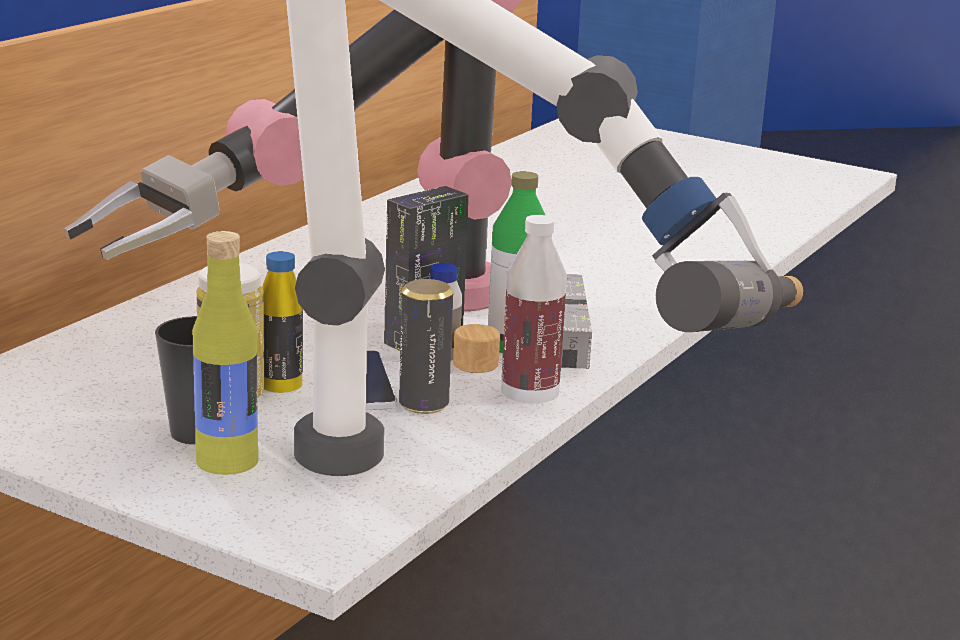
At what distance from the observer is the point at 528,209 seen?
5.874 feet

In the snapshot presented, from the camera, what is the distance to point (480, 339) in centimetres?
177.7

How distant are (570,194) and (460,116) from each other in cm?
55.3

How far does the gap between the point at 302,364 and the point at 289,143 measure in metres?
0.276

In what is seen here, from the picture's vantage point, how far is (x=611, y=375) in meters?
1.798

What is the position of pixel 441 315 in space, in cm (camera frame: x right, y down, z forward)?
(-3.9, -0.5, 164.5)

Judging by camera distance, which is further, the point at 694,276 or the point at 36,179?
the point at 36,179

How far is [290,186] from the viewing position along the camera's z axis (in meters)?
2.332

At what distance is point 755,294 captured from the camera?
1.392m

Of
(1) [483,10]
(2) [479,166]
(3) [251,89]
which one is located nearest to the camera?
(1) [483,10]

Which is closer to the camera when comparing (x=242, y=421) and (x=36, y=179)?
(x=242, y=421)

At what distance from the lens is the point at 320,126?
4.715 feet

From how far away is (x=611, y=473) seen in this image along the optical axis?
10.364 feet

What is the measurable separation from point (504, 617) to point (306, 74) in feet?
4.731

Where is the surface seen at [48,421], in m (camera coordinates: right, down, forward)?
(-0.438, 0.103, 1.633)

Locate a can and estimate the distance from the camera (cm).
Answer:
[425, 346], 165.3 cm

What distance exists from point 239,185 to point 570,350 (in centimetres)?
42.3

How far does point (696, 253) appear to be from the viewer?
2.191 metres
